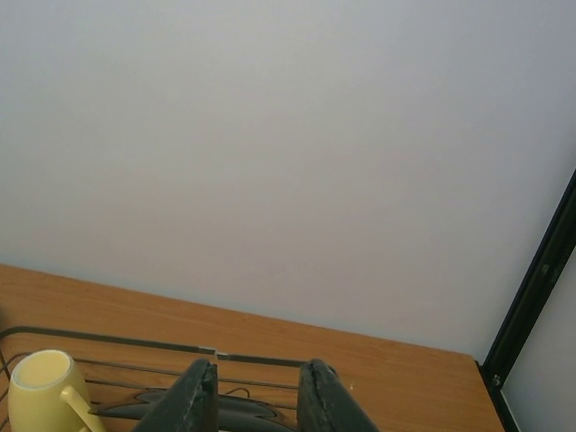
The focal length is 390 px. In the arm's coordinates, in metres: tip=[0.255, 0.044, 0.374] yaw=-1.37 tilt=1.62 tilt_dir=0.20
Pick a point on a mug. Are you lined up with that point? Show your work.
Mug: pixel (45, 401)
Where the gripper would land if lowered straight down: below the image
Error right in the image ~ -0.184 m
Error up in the image ~ 0.204 m
Image right, in the arm's axes = (cos(yaw), sin(yaw)) = (cos(-1.37), sin(-1.37)) = (0.199, -0.980)
Image up, in the arm's axes = (-sin(yaw), cos(yaw)) = (0.980, 0.199)
Move = error right * image right + error up * image up = -0.184 * (0.199, -0.980) + 0.204 * (0.980, 0.199) = (0.163, 0.221) m
Target = tip + move = (0.255, 0.044) + (0.163, 0.221) = (0.418, 0.265) m
Distance to move = sqrt(0.163**2 + 0.221**2) = 0.275 m
Lined up (within 0.02 m)? 0.275 >= 0.02, so no
